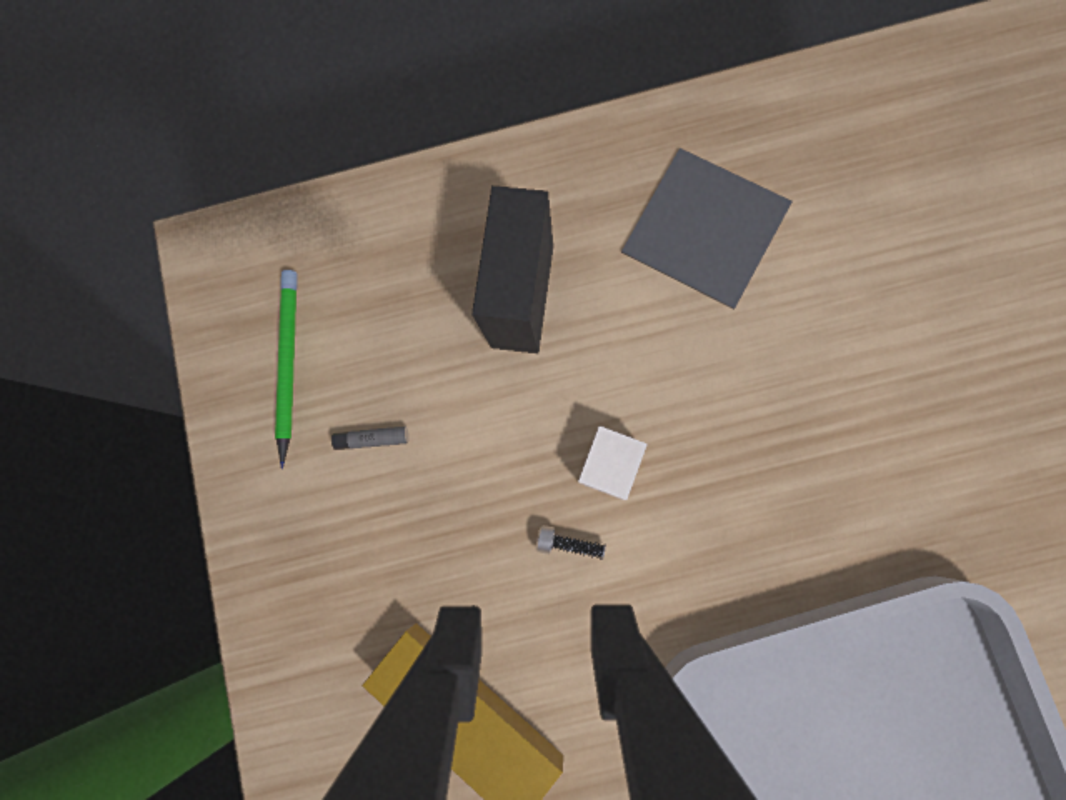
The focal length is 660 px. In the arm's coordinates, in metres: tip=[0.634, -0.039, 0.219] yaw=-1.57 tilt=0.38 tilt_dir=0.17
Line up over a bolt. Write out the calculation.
Bolt: at (567, 544)
Going straight down, the gripper lands at: (565, 540)
Offset right in the picture ≈ 0.001 m
Offset up in the picture ≈ -0.002 m
Picture right, in the arm's axes = (cos(yaw), sin(yaw)) = (cos(-1.57), sin(-1.57)) = (0.001, -1.000)
Picture up, in the arm's axes = (-sin(yaw), cos(yaw)) = (1.000, 0.001)
Move = offset right * picture right + offset up * picture up = 0.001 * (0.001, -1.000) + (-0.002) * (1.000, 0.001) = (-0.002, -0.001) m
New position = tip + move = (0.634, -0.039) + (-0.002, -0.001) = (0.632, -0.040) m
Distance to move = sqrt((-0.002)^2 + (-0.001)^2) = 0.002 m
Lined up before the move (within 0.02 m)? 0.002 < 0.02, so yes
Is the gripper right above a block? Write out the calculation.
Block: at (612, 464)
Going straight down, the gripper lands at: (565, 540)
Offset right in the picture ≈ 0.026 m
Offset up in the picture ≈ 0.041 m
Picture right, in the arm's axes = (cos(yaw), sin(yaw)) = (cos(-1.57), sin(-1.57)) = (0.001, -1.000)
Picture up, in the arm's axes = (-sin(yaw), cos(yaw)) = (1.000, 0.001)
Move = offset right * picture right + offset up * picture up = 0.026 * (0.001, -1.000) + 0.041 * (1.000, 0.001) = (0.041, -0.026) m
New position = tip + move = (0.634, -0.039) + (0.041, -0.026) = (0.675, -0.065) m
Distance to move = sqrt(0.041^2 + (-0.026)^2) = 0.049 m
Lined up (within 0.02 m)? 0.049 >= 0.02, so no
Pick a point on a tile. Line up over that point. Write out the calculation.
Tile: at (707, 227)
Going straight down, the gripper lands at: (565, 540)
Offset right in the picture ≈ 0.088 m
Offset up in the picture ≈ 0.185 m
Picture right, in the arm's axes = (cos(yaw), sin(yaw)) = (cos(-1.57), sin(-1.57)) = (0.001, -1.000)
Picture up, in the arm's axes = (-sin(yaw), cos(yaw)) = (1.000, 0.001)
Move = offset right * picture right + offset up * picture up = 0.088 * (0.001, -1.000) + 0.185 * (1.000, 0.001) = (0.185, -0.088) m
New position = tip + move = (0.634, -0.039) + (0.185, -0.088) = (0.819, -0.127) m
Distance to move = sqrt(0.185^2 + (-0.088)^2) = 0.205 m
Lined up before the move (within 0.02 m)? 0.205 >= 0.02, so no
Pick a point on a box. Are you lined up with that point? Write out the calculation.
Box: at (515, 269)
Going straight down, the gripper lands at: (565, 540)
Offset right in the picture ≈ -0.021 m
Offset up in the picture ≈ 0.136 m
Picture right, in the arm's axes = (cos(yaw), sin(yaw)) = (cos(-1.57), sin(-1.57)) = (0.001, -1.000)
Picture up, in the arm's axes = (-sin(yaw), cos(yaw)) = (1.000, 0.001)
Move = offset right * picture right + offset up * picture up = -0.021 * (0.001, -1.000) + 0.136 * (1.000, 0.001) = (0.136, 0.021) m
New position = tip + move = (0.634, -0.039) + (0.136, 0.021) = (0.770, -0.018) m
Distance to move = sqrt(0.136^2 + 0.021^2) = 0.138 m
Lined up (within 0.02 m)? 0.138 >= 0.02, so no
